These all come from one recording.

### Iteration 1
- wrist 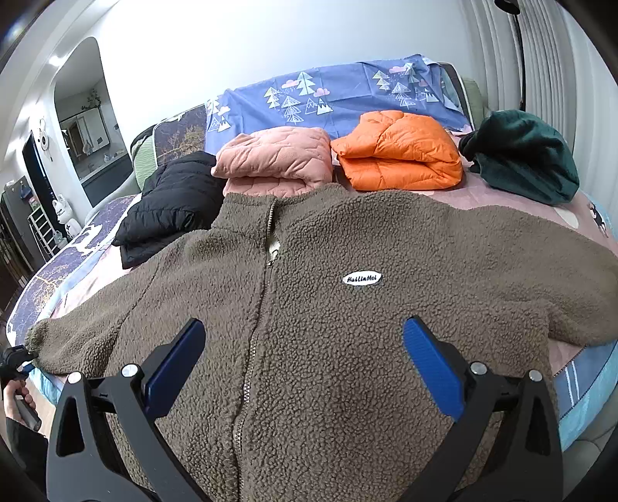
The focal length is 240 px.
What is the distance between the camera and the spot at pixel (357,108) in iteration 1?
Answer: 1050 mm

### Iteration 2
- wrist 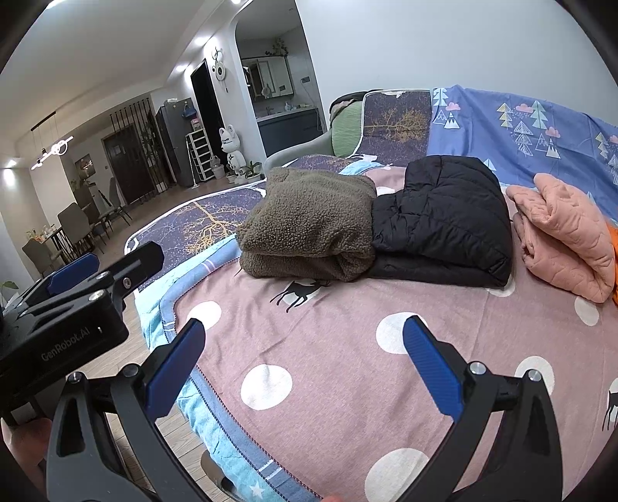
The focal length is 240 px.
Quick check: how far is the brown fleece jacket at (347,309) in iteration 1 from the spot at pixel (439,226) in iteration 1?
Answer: 157 mm
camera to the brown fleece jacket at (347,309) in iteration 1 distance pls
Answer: 228 mm
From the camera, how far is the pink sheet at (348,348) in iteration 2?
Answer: 252 mm
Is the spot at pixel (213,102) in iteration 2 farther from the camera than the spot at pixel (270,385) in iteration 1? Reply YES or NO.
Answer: YES
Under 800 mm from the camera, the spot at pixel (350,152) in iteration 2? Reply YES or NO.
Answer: NO
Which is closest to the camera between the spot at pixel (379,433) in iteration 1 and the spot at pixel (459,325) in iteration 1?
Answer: The spot at pixel (379,433) in iteration 1
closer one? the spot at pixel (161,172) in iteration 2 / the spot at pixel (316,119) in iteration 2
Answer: The spot at pixel (316,119) in iteration 2
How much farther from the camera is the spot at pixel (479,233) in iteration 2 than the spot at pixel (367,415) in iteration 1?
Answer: 87 mm
